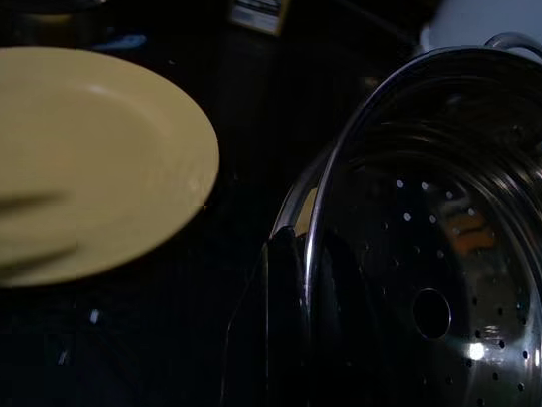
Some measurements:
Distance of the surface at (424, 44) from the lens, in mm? 291mm.
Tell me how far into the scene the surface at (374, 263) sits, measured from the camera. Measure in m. 0.168m.
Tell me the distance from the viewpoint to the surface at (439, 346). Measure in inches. 6.8in.
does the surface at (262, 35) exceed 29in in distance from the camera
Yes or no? No.
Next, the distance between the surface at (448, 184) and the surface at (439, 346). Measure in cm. 7.1cm.
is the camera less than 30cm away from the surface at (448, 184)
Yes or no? Yes.
